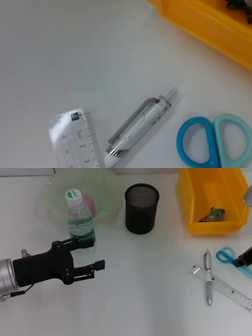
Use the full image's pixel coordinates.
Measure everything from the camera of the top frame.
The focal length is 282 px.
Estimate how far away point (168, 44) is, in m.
0.22
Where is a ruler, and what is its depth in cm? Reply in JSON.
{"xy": [76, 142], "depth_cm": 19.6}
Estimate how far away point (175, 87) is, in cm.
21.1
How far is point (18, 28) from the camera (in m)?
0.23
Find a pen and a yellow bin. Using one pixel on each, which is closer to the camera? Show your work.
Pen: at (139, 125), depth ~ 19.7 cm
Yellow bin: at (223, 34), depth ~ 17.2 cm
Comparison: 17.2 < 19.7
Closer to the camera: yellow bin
